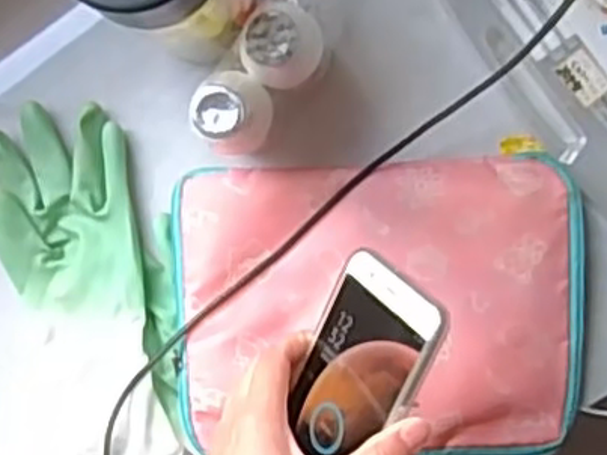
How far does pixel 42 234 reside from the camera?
0.667 metres

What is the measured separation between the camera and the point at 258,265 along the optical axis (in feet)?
2.096

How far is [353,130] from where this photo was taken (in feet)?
2.170

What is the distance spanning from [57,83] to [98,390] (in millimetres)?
223

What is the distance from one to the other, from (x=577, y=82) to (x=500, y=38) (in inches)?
2.29

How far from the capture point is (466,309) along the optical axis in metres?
0.626

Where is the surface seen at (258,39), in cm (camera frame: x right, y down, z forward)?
(-2.5, -10.4, 51.9)

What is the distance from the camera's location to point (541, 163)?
2.067 feet

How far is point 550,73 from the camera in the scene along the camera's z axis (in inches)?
24.77

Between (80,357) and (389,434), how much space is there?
0.313 metres

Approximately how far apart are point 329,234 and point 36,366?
0.240 m

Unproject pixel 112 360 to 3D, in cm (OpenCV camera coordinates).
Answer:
(-13.8, 9.6, 66.2)

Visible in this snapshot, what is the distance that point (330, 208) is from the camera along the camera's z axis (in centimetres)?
63.3

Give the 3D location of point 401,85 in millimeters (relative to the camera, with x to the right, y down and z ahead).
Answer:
(68, -100, 657)

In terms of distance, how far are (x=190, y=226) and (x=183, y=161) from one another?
59 mm

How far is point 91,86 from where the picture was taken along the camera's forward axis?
0.656m

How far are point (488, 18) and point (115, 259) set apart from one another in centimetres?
30.6

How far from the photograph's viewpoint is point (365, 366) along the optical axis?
45.3cm
